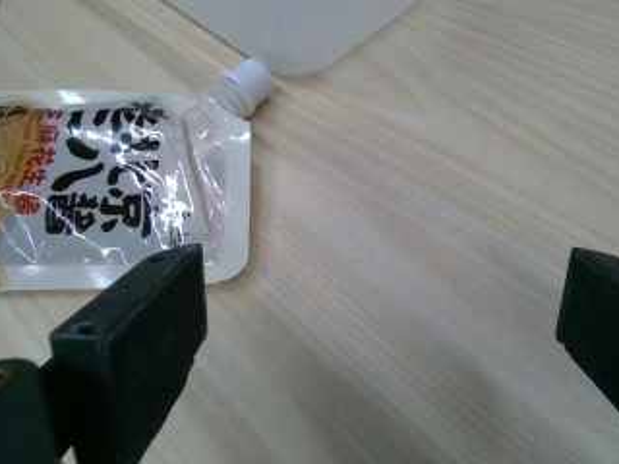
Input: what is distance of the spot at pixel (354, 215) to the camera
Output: 15.5cm
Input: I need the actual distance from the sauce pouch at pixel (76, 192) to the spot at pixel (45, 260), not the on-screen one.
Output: 2.5cm
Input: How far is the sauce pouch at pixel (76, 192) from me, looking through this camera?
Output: 15.3cm
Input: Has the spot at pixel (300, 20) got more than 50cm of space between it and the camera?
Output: Nope
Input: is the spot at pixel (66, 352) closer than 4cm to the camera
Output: Nope
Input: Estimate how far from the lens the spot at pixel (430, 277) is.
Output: 14.0cm
